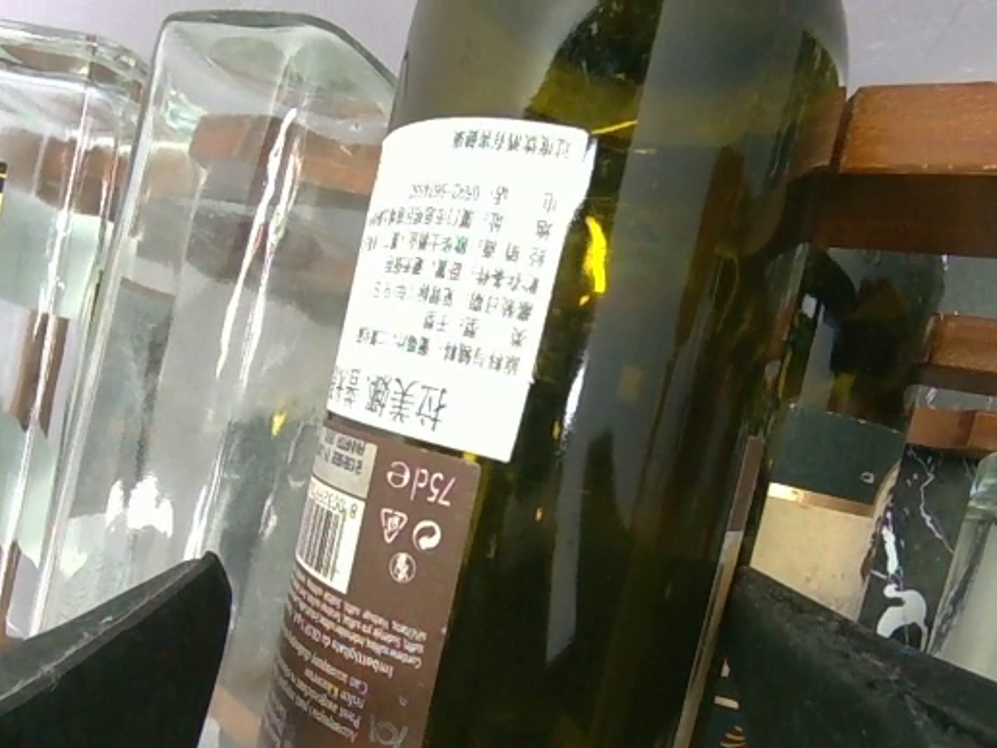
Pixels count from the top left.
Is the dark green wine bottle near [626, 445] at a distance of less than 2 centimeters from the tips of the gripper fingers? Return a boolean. False
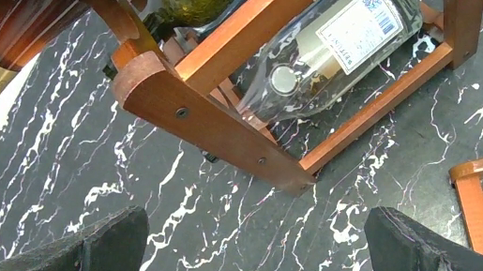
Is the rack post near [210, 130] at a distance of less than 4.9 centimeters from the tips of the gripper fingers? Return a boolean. False
